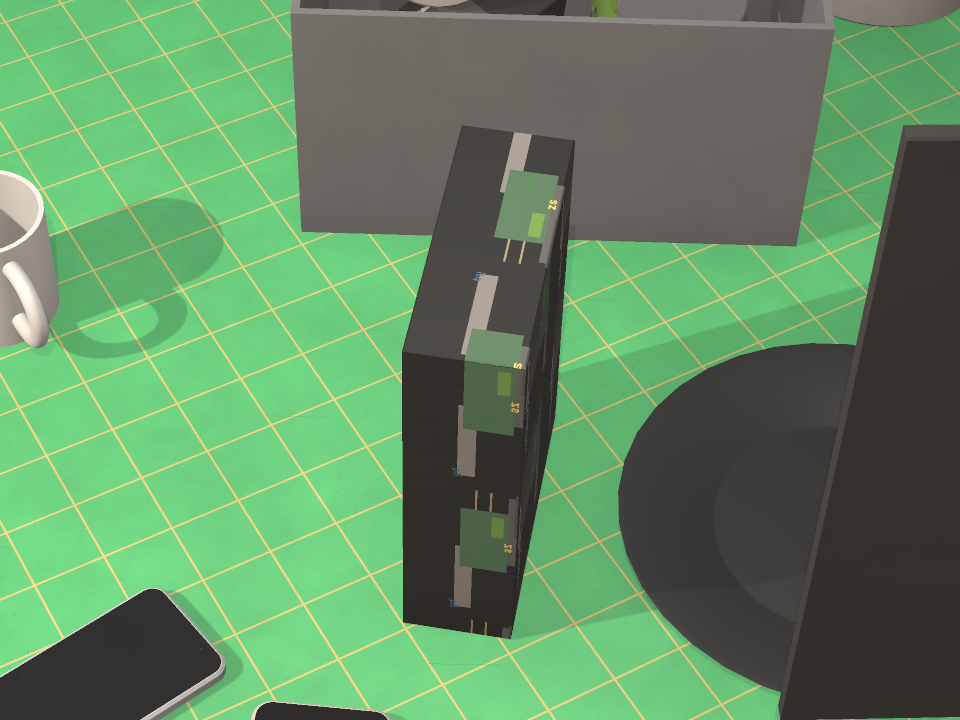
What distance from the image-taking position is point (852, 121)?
146.5 cm

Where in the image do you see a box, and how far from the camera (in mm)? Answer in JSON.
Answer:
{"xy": [483, 379], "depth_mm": 1044}

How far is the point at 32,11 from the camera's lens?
1.519 meters

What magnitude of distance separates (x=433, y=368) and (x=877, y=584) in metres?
0.224

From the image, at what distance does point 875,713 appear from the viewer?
103.7cm

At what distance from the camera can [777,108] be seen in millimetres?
1306

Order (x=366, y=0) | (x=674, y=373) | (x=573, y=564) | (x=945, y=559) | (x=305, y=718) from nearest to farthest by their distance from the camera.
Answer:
(x=945, y=559), (x=305, y=718), (x=573, y=564), (x=674, y=373), (x=366, y=0)

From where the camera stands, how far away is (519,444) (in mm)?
1073

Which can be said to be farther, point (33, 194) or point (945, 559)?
point (33, 194)

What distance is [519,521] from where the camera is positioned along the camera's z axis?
3.710 ft

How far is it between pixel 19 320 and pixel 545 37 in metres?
0.338

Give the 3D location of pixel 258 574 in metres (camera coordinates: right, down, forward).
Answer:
(-0.118, 0.114, 1.217)

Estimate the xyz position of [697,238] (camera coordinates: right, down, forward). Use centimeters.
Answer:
(13.2, -7.3, 138.5)

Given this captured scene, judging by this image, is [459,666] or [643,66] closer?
[459,666]

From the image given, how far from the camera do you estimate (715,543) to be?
4.041 feet

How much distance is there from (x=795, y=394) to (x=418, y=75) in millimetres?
279

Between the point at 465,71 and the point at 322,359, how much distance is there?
0.605 feet

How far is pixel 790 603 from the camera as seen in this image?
47.52 inches
